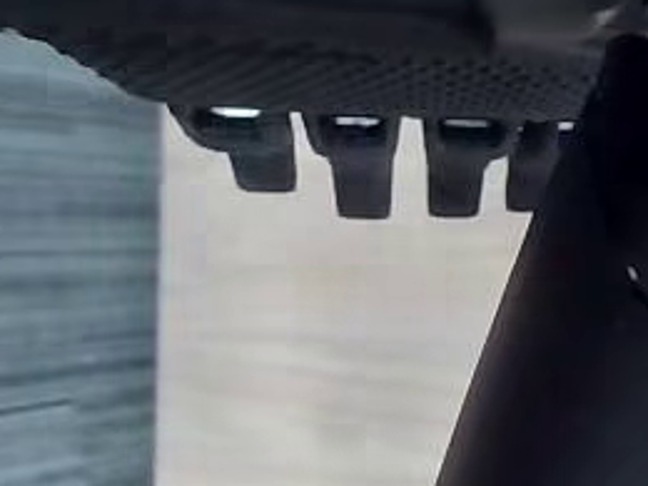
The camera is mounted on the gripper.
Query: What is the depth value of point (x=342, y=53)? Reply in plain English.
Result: Point (x=342, y=53) sits about 7.5cm away.
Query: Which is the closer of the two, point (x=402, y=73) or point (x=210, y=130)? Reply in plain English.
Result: Point (x=402, y=73) is the nearer one.
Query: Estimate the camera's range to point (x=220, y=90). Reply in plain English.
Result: It's roughly 9.0cm from the lens.
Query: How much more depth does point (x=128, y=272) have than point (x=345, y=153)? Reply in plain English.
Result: Point (x=128, y=272) is 57.7cm farther back.
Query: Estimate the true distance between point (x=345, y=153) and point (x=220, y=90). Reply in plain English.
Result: It comes to 4.7cm.
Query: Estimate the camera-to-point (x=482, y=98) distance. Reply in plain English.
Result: 8.6cm.
